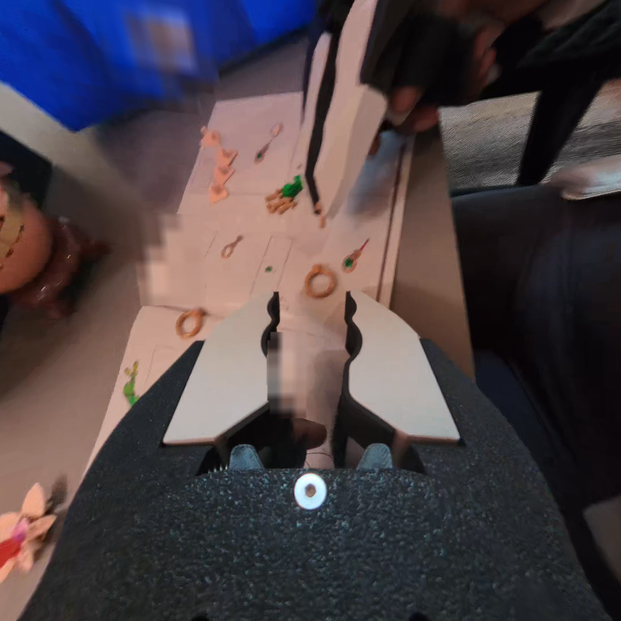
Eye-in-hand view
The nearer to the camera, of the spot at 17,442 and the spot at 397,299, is the spot at 397,299.
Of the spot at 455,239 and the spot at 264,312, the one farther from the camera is the spot at 455,239.
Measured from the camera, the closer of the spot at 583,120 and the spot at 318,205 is the spot at 318,205.
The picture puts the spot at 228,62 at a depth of 23.4 centimeters.
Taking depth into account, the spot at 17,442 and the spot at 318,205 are 27.3 centimeters apart.
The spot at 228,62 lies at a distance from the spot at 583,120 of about 121.2 centimeters.
